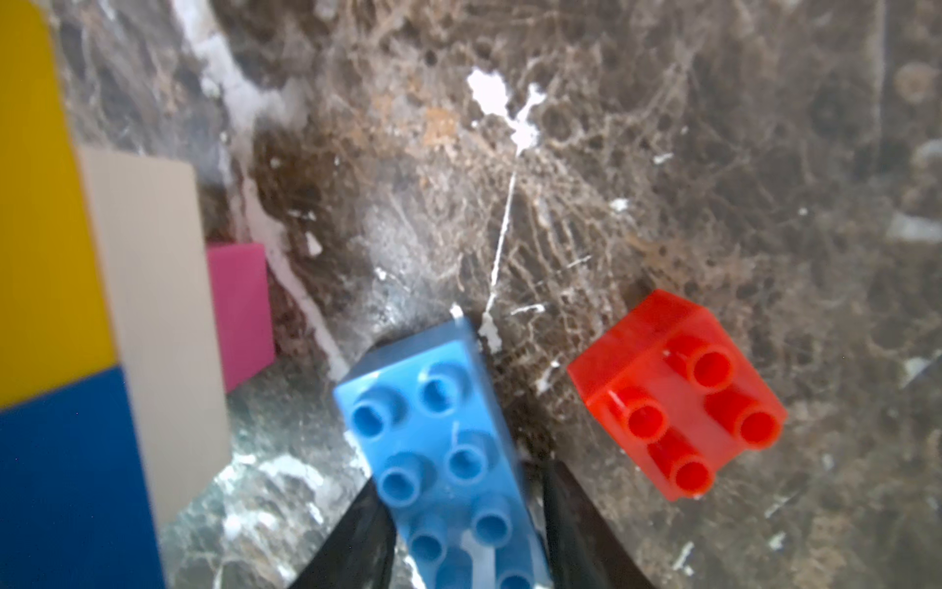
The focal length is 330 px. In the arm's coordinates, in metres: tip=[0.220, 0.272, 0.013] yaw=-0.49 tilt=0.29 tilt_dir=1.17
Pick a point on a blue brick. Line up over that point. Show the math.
Blue brick: at (420, 410)
Spot straight below the gripper: (472, 482)
Offset right in the image ≈ -0.011 m
Offset up in the image ≈ 0.031 m
Image right, in the arm's axes = (cos(yaw), sin(yaw)) = (cos(-0.49), sin(-0.49)) = (0.882, -0.471)
Image up, in the arm's axes = (-sin(yaw), cos(yaw)) = (0.471, 0.882)
Move = offset right × image right + offset up × image up = -0.011 × (0.882, -0.471) + 0.031 × (0.471, 0.882) = (0.005, 0.033) m
Target = tip + move = (0.220, 0.272) + (0.005, 0.033) = (0.225, 0.305) m
Length of the move = √(0.005² + 0.033²) = 0.033 m
Lined up before moving (within 0.02 m)? 0.033 ≥ 0.02, so no
